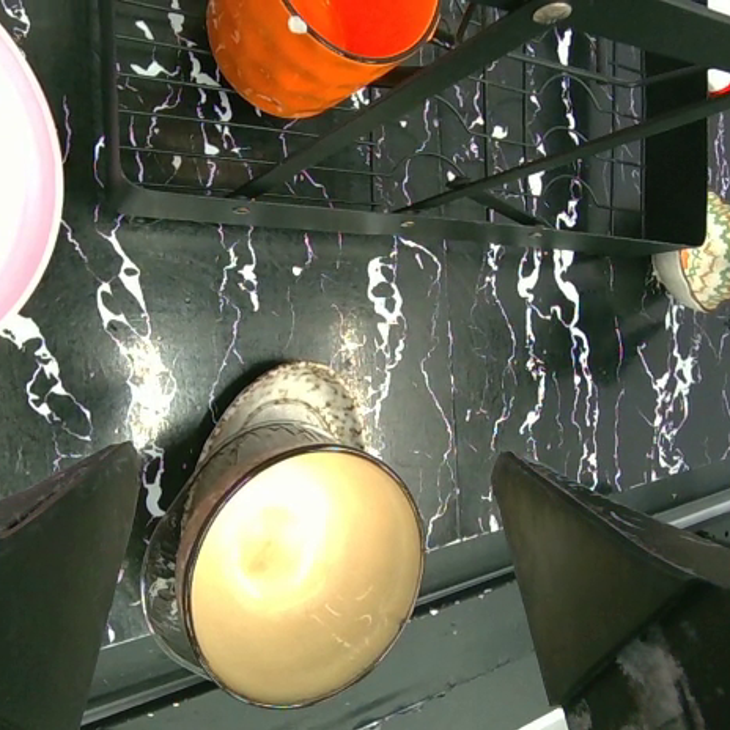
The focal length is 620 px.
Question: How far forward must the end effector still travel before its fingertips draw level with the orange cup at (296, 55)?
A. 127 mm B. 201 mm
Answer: B

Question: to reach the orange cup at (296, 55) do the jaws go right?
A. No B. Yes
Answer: A

